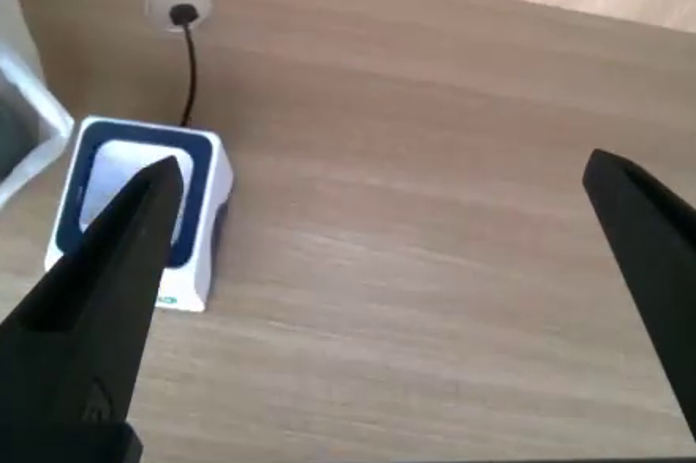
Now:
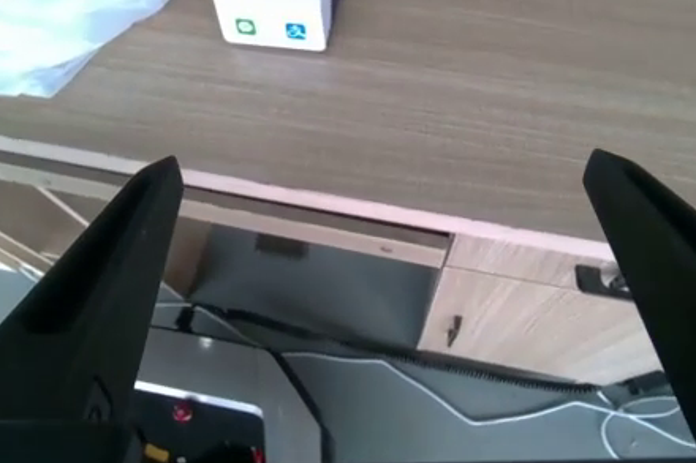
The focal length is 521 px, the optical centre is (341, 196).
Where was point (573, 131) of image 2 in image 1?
[502, 427]
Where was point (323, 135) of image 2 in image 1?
[199, 444]
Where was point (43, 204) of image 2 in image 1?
out of view
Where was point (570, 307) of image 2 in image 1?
out of view
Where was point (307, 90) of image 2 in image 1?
[180, 372]
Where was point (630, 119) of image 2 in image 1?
[564, 406]
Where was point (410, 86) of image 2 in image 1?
[312, 362]
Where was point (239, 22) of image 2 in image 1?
hidden
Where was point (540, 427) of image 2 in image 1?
out of view
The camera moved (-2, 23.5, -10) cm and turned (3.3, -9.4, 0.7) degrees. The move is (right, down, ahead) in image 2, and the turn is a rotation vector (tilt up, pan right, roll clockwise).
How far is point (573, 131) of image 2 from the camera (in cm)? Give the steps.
In image 1: (502, 427)
Lens distortion: small
Corrected for the turn = (502, 427) rotated by (-3.3, 9.4, -0.7) degrees = (611, 479)
Disparity in y = 479 - 131 = 348 px
Pixels from centre = 479 - 196 = 283 px
Depth = (focal length * move down - pixels from centre * move ahead) / disparity = (521 * 23.5 - 283 * (-10)) / 348 = (12243.5 - (-2830)) / 348 = 15073.5 / 348 = 43.3 cm
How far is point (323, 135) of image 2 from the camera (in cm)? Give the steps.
In image 1: (199, 444)
Lens distortion: small
Corrected for the turn = (199, 444) rotated by (-3.3, 9.4, -0.7) degrees = (288, 475)
Disparity in y = 475 - 135 = 340 px
Pixels from centre = 475 - 196 = 279 px
Depth = (focal length * move down - pixels from centre * move ahead) / disparity = (521 * 23.5 - 279 * (-10)) / 340 = (12243.5 - (-2790)) / 340 = 15033.5 / 340 = 44.2 cm
